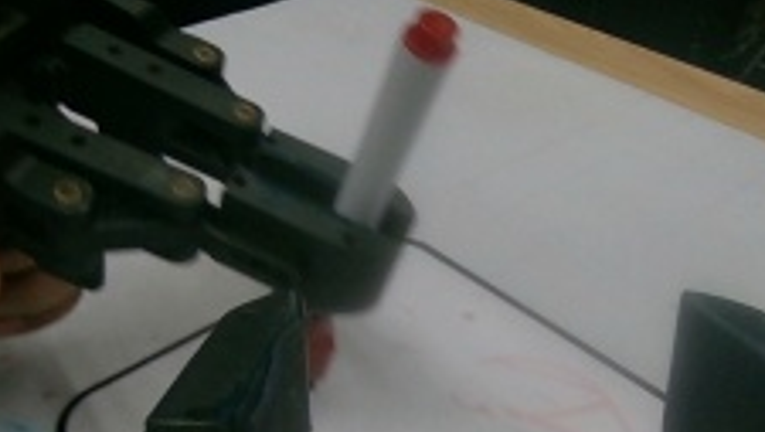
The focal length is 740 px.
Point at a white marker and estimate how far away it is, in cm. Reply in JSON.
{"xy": [423, 52], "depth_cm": 13.9}
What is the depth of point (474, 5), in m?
0.598
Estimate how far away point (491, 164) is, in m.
0.375
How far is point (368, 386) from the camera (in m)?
0.255
